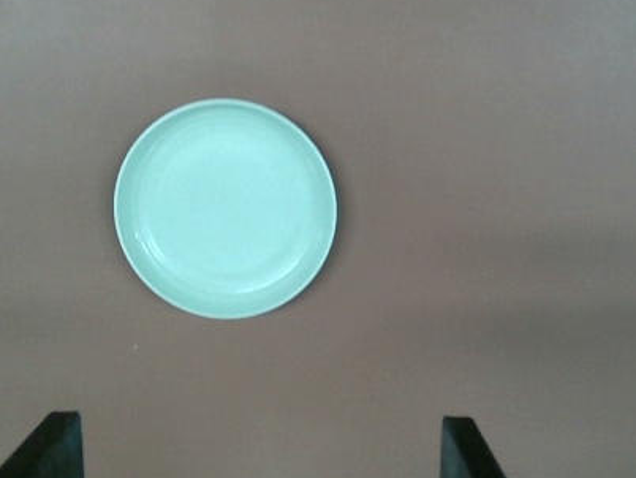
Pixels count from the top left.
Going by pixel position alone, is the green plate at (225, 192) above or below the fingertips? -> above
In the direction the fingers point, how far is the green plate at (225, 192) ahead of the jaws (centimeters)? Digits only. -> 40.6
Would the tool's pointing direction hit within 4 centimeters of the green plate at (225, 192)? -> no
